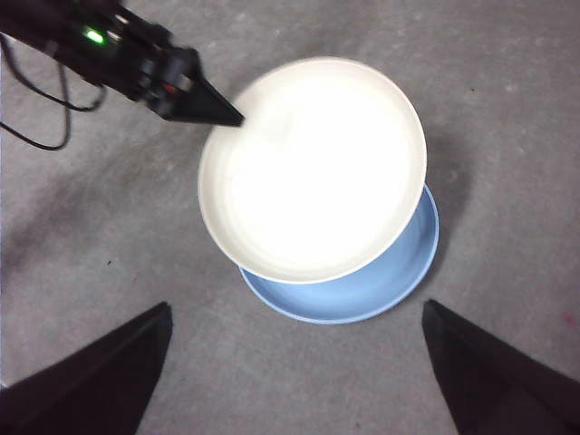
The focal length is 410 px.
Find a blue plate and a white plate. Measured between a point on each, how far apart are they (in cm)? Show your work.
Blue plate: at (362, 294), depth ≈ 37.5 cm
White plate: at (313, 167), depth ≈ 37.1 cm
Gap in the image plane ≈ 12.5 cm
Depth gap = 37.5 - 37.1 = 0.4 cm
Total distance = √(gap in the image plane² + depth gap²) = √(12.5² + 0.4²) = 12.5 cm
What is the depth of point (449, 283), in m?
0.372
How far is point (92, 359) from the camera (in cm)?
8.8
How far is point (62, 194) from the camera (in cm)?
52.9
